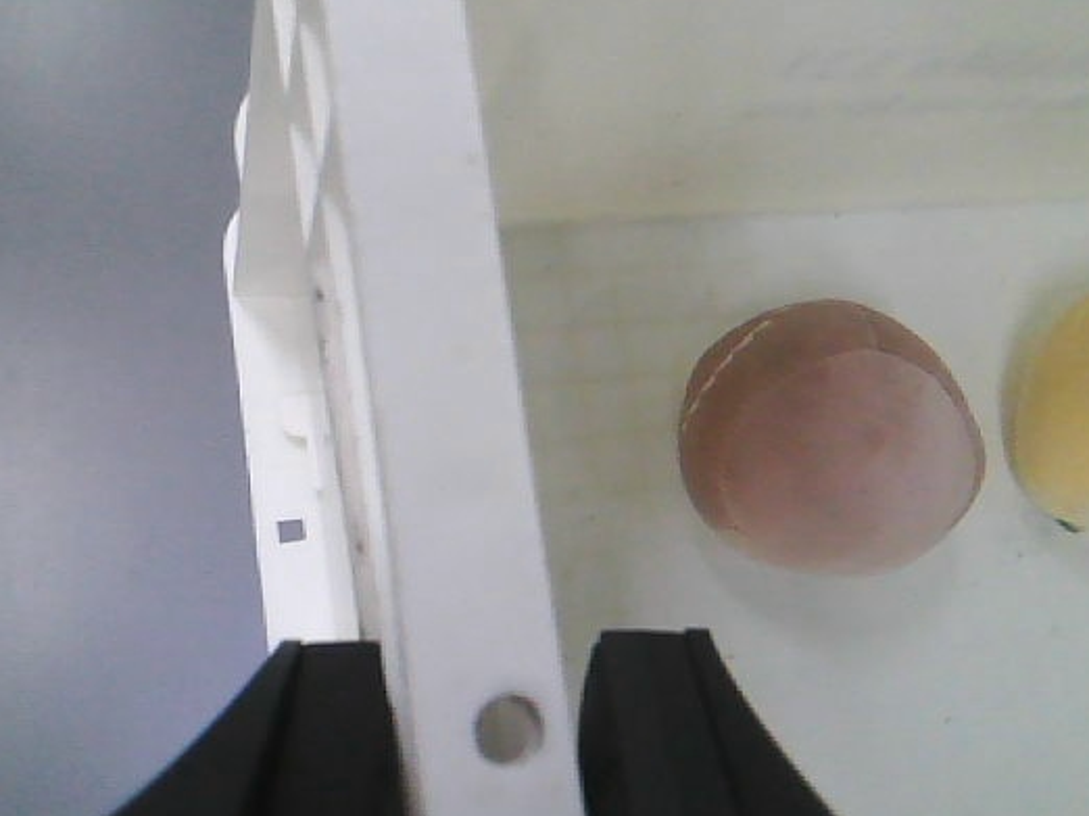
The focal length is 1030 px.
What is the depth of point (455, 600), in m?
0.085
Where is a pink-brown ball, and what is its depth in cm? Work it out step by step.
Position in the image: (831, 433)
Endpoints: (679, 436), (979, 436)
Apparent size = 979 - 679 = 300 px
Actual size ≈ 8.8 cm
Depth = focal length * actual size / apparent size = 1030 * 8.8 / 300 = 30.2 cm
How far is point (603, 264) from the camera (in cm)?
35.2
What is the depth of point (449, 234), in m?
0.094
